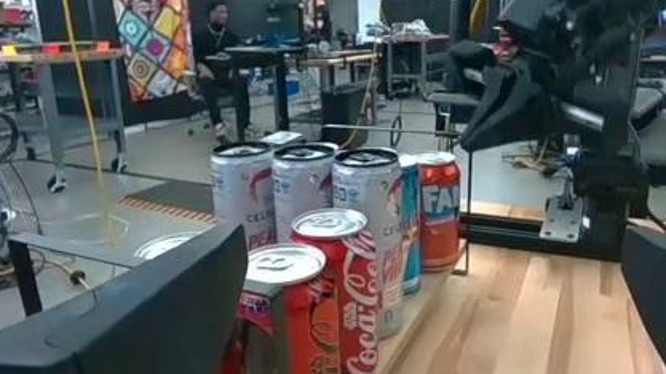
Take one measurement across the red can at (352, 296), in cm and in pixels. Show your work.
True size ≈ 12.3 cm
Opposite edges: (323, 210), (376, 364)
Apparent size = √((376 − 323)² + (364 − 210)²) = 163 px
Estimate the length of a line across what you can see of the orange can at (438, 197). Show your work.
True size ≈ 12.8 cm
Opposite edges: (437, 152), (442, 270)
Apparent size = √((442 − 437)² + (270 − 152)²) = 118 px
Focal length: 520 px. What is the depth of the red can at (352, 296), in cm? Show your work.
Distance from the camera = focal length × true size ÷ apparent size = 520 × 12.3 ÷ 163 = 39.2 cm
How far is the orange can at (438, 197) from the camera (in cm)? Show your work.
Distance from the camera = focal length × true size ÷ apparent size = 520 × 12.8 ÷ 118 = 56.4 cm
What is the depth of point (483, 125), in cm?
45.3
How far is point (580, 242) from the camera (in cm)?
69.8
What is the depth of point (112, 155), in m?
4.46
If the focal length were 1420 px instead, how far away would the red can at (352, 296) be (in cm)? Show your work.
Distance from the camera = focal length × true size ÷ apparent size = 1420 × 12.3 ÷ 163 = 107.2 cm
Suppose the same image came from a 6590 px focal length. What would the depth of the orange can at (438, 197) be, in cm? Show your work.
Distance from the camera = focal length × true size ÷ apparent size = 6590 × 12.8 ÷ 118 = 714.8 cm
